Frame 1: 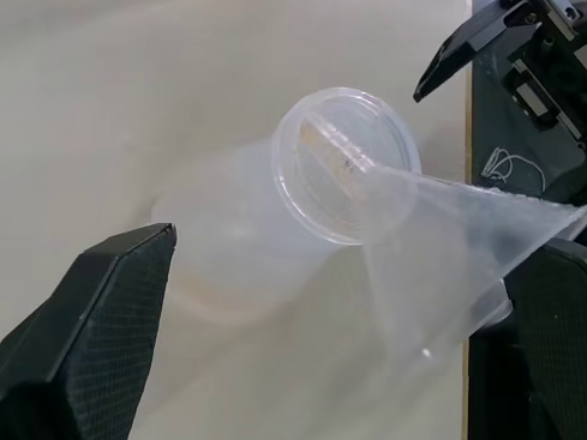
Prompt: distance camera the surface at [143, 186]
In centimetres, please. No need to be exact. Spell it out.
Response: Twenty-three centimetres

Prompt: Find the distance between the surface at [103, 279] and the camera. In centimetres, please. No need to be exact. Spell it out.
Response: Seven centimetres

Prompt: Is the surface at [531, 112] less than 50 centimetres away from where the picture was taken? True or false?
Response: True

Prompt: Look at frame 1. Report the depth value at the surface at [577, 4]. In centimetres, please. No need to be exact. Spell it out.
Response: Twenty-one centimetres

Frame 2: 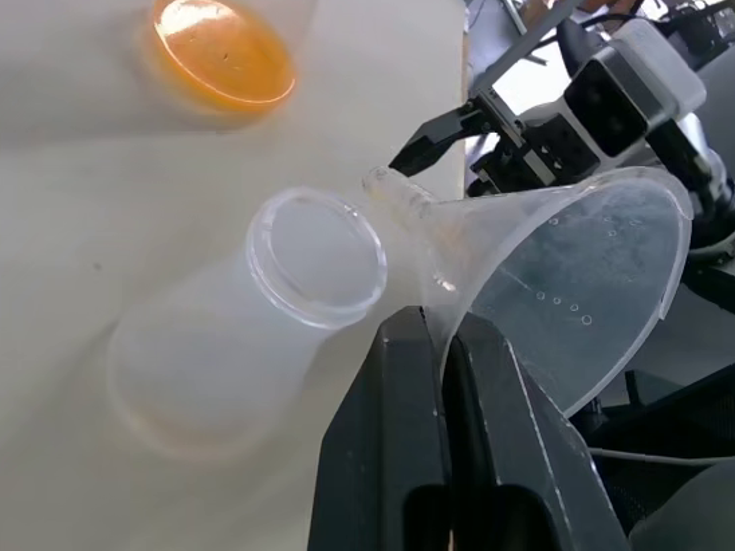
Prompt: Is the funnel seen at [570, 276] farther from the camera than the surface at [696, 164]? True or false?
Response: False

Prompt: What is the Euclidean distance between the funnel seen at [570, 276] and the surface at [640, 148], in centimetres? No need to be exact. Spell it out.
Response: Fifteen centimetres

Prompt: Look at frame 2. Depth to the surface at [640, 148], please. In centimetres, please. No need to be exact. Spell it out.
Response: Twenty-five centimetres

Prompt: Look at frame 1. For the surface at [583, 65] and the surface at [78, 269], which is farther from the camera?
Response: The surface at [583, 65]

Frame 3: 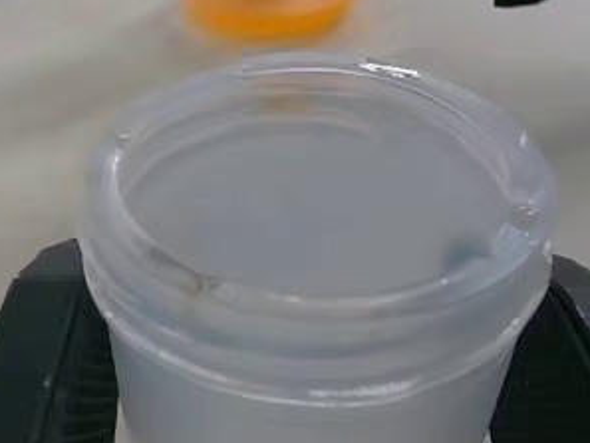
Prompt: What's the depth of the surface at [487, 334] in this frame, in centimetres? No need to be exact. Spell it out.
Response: Seven centimetres

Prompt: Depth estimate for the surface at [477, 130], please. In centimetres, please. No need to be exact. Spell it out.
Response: Nine centimetres

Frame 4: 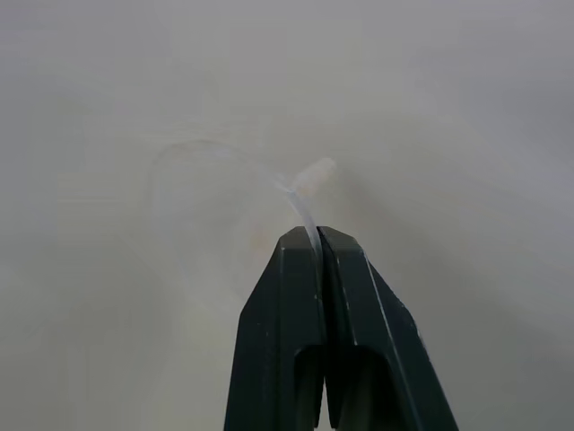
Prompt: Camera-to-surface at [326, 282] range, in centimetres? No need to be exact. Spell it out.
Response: Seven centimetres

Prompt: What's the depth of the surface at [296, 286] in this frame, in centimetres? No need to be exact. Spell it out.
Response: Seven centimetres

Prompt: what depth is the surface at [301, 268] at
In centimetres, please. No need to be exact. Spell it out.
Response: Seven centimetres

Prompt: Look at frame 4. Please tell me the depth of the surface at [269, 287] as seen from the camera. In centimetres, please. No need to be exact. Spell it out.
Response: Seven centimetres

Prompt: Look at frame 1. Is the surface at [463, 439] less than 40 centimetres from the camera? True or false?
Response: True

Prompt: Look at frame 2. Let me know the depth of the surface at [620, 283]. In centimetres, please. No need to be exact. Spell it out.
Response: Thirteen centimetres

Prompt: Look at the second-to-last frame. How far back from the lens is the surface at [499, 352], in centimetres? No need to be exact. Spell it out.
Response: Seven centimetres

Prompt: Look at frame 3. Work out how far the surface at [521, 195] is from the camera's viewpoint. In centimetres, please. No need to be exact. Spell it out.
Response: Eight centimetres

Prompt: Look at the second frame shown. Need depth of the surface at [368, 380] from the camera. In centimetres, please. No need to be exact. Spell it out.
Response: Seven centimetres

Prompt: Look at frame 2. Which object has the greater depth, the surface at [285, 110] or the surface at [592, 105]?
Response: The surface at [285, 110]

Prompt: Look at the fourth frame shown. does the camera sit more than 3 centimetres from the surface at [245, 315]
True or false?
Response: True

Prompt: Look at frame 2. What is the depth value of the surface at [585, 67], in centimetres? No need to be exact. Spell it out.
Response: Twenty-three centimetres

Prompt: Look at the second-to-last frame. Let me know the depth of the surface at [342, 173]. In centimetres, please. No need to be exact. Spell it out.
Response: Nine centimetres

